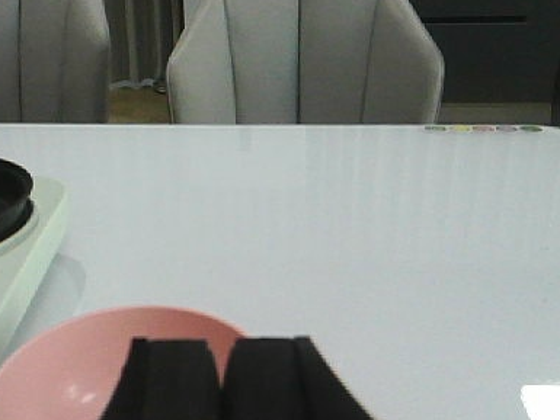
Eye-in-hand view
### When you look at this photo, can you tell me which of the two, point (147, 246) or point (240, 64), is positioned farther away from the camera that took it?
point (240, 64)

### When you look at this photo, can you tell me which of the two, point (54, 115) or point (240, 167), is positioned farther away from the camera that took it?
point (54, 115)

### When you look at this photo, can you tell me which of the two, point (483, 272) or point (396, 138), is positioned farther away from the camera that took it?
point (396, 138)

